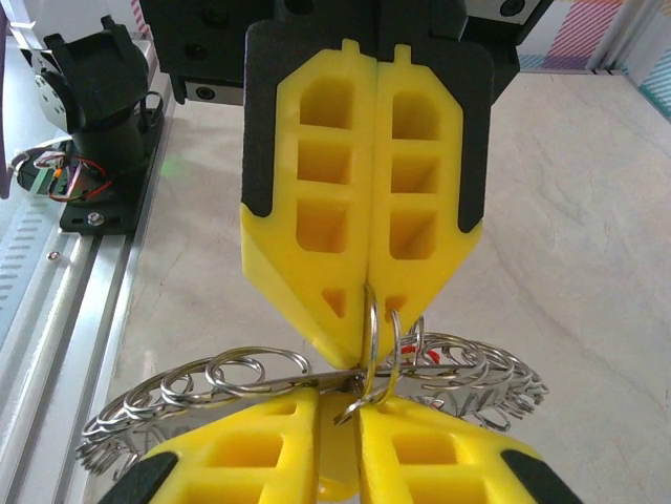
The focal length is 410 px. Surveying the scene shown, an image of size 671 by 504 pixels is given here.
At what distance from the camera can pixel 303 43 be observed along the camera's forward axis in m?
0.082

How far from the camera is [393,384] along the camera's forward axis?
0.084 metres

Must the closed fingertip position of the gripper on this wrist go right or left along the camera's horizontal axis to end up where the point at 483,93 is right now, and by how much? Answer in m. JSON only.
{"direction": "right", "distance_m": 0.032}

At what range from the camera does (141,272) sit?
1.226 ft

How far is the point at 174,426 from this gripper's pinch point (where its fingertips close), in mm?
50

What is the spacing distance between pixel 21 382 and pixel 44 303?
0.069m

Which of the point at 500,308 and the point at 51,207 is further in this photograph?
the point at 51,207

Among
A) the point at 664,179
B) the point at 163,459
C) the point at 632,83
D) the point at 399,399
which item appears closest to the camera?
the point at 163,459

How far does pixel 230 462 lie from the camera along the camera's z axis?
71 mm

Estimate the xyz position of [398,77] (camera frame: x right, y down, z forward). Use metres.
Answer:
(0.014, -0.036, 0.085)

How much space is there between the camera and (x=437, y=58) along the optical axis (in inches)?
3.41

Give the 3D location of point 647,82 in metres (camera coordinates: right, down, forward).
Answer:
(0.528, -0.285, 0.680)

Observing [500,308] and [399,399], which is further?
[500,308]

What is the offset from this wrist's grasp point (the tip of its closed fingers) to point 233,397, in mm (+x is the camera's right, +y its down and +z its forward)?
(-27, 2, 14)

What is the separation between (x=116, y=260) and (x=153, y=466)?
0.363 meters

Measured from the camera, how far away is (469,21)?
0.110 metres

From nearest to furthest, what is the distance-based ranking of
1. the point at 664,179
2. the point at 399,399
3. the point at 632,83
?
the point at 399,399 → the point at 664,179 → the point at 632,83

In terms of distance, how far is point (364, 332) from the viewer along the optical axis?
84 mm

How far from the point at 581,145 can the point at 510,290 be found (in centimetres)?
28.9

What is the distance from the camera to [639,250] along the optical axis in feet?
1.434

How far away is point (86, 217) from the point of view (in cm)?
39.6

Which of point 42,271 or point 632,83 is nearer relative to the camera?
point 42,271

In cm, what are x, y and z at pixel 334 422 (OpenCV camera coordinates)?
(0.1, 3.8, 9.2)

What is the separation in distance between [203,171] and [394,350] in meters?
0.422

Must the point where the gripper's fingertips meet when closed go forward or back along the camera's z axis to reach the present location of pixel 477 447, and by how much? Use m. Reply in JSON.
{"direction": "back", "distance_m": 0.029}

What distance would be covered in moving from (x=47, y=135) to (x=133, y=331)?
11.90 inches

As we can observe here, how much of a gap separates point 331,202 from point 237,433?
0.148 feet
